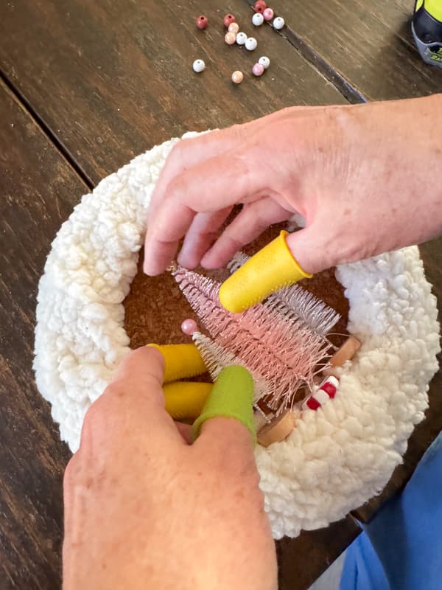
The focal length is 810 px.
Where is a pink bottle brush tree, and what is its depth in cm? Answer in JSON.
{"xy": [263, 337], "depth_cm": 40.7}
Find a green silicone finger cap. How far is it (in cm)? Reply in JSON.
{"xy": [230, 400], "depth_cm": 34.5}
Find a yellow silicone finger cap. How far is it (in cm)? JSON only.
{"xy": [261, 276], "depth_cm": 35.0}
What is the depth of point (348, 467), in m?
0.378
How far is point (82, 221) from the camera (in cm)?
41.0
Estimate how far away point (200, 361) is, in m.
0.397
